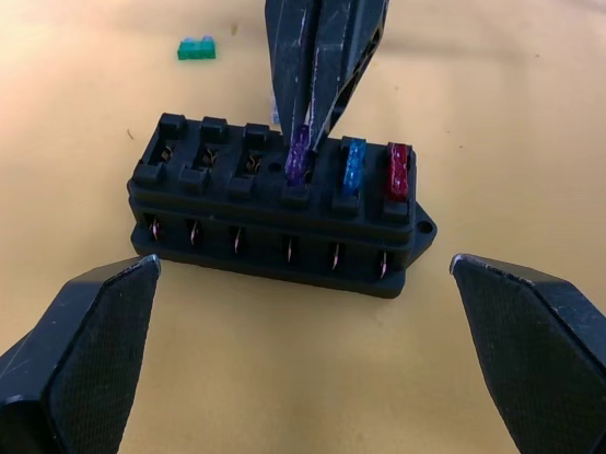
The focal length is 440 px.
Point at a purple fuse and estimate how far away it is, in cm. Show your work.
Location: (295, 164)
Opposite edges: (293, 185), (302, 125)
Size in pixels = √((302 - 293)² + (185 - 125)²) = 61 px
Real size ≈ 1.9 cm
Distance from the camera = focal length × real size / size in pixels = 440 × 1.9 / 61 = 13.7 cm
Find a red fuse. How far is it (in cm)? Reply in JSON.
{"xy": [398, 176], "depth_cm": 12.7}
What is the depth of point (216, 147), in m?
0.146
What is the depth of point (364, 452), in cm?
11.5
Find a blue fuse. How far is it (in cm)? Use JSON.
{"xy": [357, 149], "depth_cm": 13.1}
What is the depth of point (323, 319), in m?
0.139
